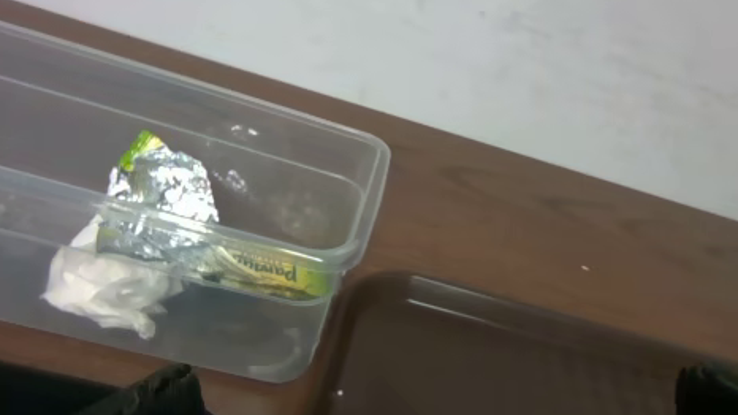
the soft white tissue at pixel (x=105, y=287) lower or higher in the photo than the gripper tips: higher
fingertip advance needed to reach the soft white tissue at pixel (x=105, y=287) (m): 0.139
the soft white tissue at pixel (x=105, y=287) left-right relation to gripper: left
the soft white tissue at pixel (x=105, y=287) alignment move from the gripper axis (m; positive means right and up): -0.165, -0.074
